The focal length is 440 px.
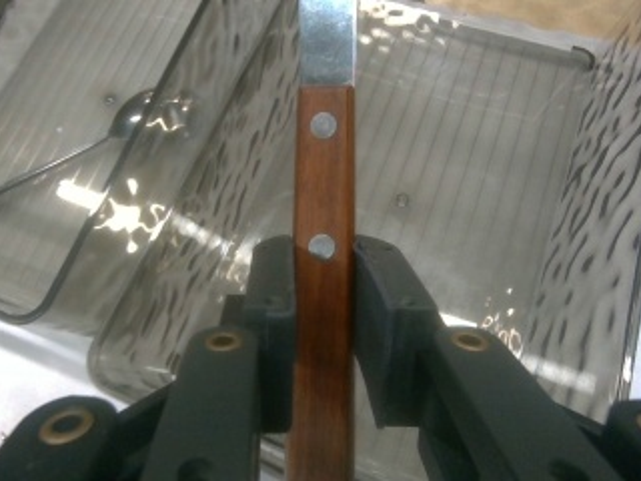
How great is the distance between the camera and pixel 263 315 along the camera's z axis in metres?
0.067

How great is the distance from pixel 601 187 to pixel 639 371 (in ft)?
0.287

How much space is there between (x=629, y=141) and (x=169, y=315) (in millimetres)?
196

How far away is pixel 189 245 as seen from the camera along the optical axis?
170mm

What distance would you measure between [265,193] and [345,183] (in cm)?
14.7

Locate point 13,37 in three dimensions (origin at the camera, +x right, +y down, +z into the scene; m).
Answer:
(-0.196, -0.130, 0.260)

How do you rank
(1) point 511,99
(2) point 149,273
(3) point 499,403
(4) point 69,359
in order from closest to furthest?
(3) point 499,403 < (2) point 149,273 < (4) point 69,359 < (1) point 511,99

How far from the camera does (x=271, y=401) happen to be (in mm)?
68

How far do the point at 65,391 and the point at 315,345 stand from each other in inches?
7.02

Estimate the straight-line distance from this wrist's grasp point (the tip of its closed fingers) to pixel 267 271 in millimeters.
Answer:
34

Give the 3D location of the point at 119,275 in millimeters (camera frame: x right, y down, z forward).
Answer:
(-84, 15, 174)

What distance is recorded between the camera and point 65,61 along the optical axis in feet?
0.862

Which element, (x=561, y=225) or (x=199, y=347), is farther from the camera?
(x=561, y=225)

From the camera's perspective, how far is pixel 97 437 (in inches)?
2.03

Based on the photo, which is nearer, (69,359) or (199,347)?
(199,347)

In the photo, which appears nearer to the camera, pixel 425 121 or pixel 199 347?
pixel 199 347

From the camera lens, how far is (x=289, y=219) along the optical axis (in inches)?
8.94

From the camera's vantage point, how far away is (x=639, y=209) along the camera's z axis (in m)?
0.155

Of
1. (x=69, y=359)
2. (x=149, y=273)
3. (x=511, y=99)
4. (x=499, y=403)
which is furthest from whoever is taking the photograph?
(x=511, y=99)

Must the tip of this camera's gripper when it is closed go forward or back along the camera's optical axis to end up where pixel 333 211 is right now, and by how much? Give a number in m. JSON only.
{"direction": "back", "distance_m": 0.026}

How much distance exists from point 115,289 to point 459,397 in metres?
0.156

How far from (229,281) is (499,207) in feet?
0.469

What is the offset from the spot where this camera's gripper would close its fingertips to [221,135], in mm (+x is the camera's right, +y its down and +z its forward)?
(-38, -48, 55)

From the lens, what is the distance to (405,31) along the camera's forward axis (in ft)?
0.889

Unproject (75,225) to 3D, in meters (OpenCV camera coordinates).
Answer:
(-0.135, -0.008, 0.227)

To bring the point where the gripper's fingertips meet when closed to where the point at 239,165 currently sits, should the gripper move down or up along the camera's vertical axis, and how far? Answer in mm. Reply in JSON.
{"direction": "up", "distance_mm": 40}

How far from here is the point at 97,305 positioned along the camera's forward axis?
0.546ft
